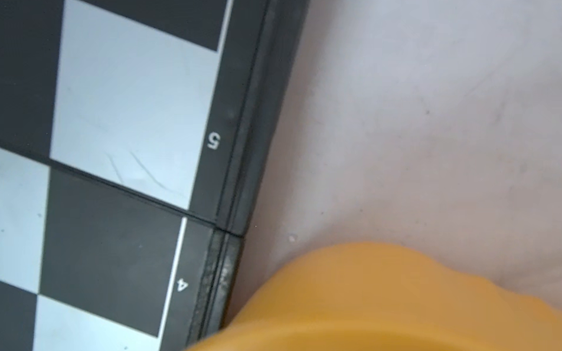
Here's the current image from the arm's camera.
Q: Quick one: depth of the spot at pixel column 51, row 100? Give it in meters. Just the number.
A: 0.104
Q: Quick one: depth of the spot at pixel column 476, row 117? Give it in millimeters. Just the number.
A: 101
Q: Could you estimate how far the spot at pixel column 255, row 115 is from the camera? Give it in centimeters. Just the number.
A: 9.2
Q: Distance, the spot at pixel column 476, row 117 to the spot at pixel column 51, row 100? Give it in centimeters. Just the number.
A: 10.5
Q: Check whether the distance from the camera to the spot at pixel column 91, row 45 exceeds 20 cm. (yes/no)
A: no
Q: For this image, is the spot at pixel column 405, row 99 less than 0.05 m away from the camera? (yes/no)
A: no
